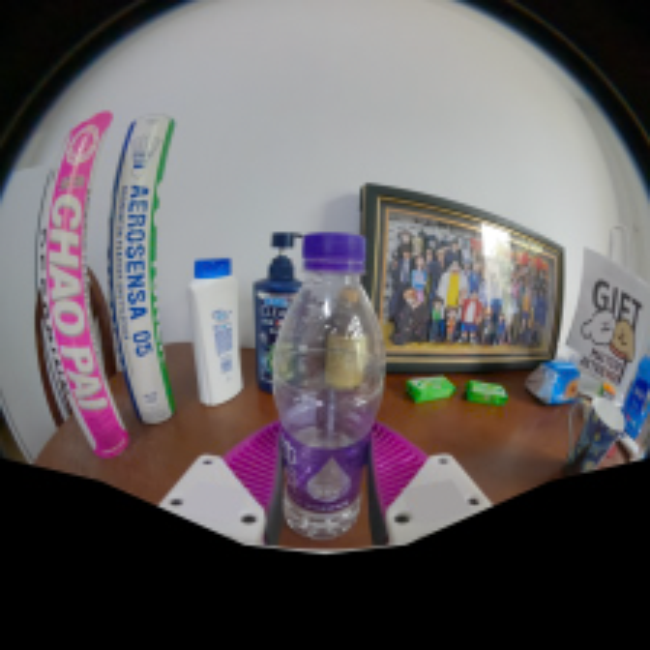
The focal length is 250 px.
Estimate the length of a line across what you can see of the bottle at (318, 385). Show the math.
Real span: about 4.7 cm
Opposite edges: (274, 385), (381, 385)
Span in the image = 381 - 274 = 107 px
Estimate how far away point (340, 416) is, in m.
0.103
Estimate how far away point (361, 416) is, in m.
0.106
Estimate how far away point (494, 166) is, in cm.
44.6
